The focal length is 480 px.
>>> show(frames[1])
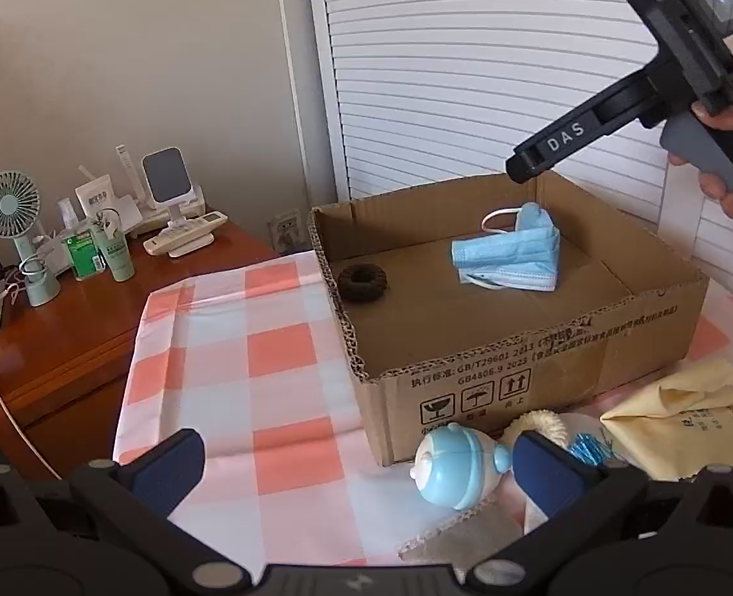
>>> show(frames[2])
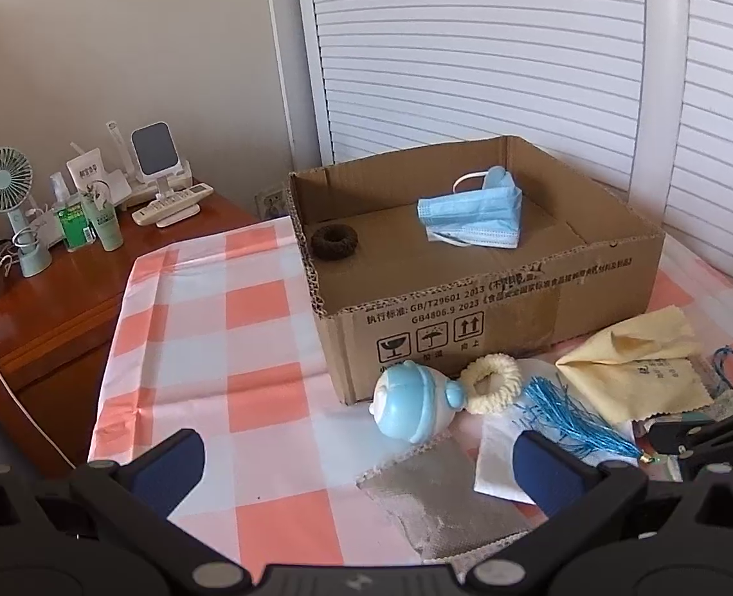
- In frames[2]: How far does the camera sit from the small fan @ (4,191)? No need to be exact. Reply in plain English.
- Somewhere near 56 centimeters.
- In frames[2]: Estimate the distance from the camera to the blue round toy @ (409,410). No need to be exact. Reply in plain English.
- Maybe 25 centimeters.
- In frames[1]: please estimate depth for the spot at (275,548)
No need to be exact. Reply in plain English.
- Somewhere near 23 centimeters.
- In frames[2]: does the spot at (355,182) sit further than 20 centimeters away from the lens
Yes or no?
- yes
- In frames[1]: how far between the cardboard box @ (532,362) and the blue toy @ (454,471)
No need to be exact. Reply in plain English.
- Just about 8 centimeters.
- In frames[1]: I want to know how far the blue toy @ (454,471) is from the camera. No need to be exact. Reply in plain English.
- Approximately 23 centimeters.
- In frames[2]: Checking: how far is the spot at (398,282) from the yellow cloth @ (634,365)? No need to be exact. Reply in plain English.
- Straight line: 19 centimeters.
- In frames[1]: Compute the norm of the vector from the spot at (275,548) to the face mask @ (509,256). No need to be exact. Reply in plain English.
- My estimate is 26 centimeters.
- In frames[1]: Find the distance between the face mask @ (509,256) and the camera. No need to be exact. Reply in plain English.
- Roughly 36 centimeters from the viewpoint.
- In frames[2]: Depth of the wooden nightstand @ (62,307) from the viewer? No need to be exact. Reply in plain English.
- 53 centimeters, roughly.
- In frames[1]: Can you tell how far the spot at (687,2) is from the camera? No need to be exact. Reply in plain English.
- The spot at (687,2) sits about 14 centimeters away.
